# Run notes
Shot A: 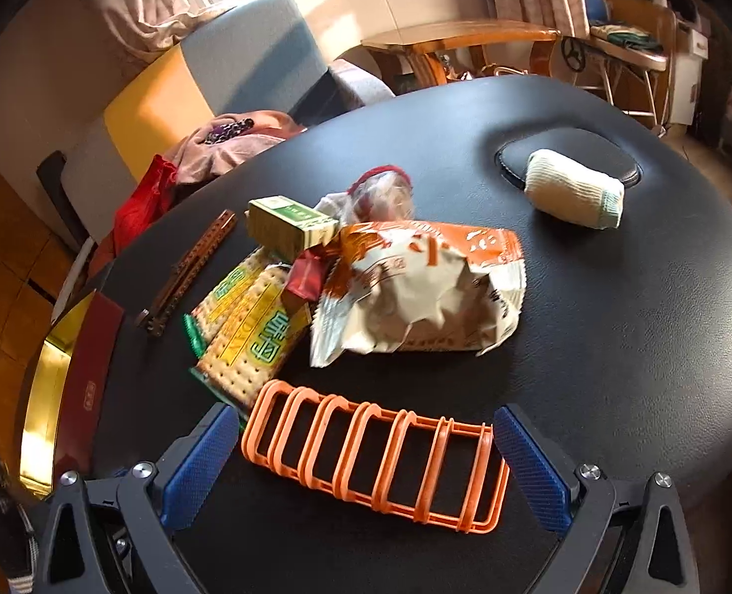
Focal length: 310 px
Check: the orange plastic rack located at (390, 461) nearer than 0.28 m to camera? yes
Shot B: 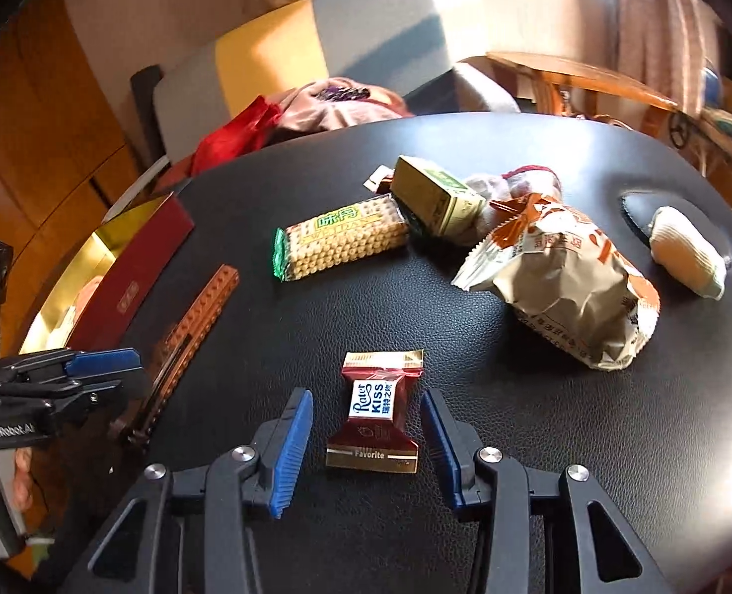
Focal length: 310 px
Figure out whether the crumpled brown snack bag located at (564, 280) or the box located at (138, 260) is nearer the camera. the crumpled brown snack bag
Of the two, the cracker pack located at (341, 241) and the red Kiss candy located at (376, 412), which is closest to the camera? the red Kiss candy
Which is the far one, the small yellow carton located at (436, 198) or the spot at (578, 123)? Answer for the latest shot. the spot at (578, 123)
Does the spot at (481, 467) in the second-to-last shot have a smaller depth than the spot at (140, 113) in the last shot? yes
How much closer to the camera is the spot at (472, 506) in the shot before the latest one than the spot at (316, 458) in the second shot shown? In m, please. 0.031 m
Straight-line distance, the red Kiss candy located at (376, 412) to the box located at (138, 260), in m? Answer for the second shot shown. approximately 0.288 m
